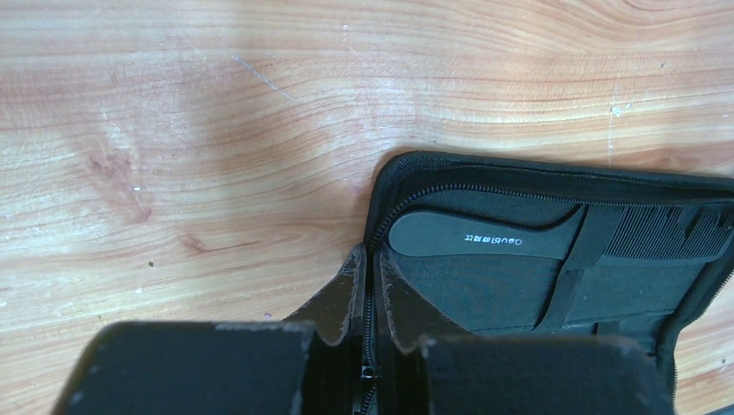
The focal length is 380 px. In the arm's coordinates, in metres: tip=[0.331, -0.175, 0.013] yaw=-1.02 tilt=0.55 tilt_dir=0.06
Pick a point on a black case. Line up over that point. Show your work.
Black case: pixel (638, 276)
Spot straight below the gripper: (367, 249)
Error right in the image ≈ 0.154 m
Error up in the image ≈ -0.037 m
Image right, in the arm's axes = (cos(yaw), sin(yaw)) = (cos(-1.02), sin(-1.02)) = (0.523, -0.852)
Image up, in the arm's axes = (-sin(yaw), cos(yaw)) = (0.852, 0.523)
Move = error right × image right + error up × image up = 0.154 × (0.523, -0.852) + (-0.037) × (0.852, 0.523) = (0.049, -0.151) m
Target = tip + move = (0.331, -0.175) + (0.049, -0.151) = (0.380, -0.326) m
Length of the move = √(0.049² + (-0.151)²) = 0.159 m
Already lined up (within 0.02 m)? 0.159 ≥ 0.02, so no
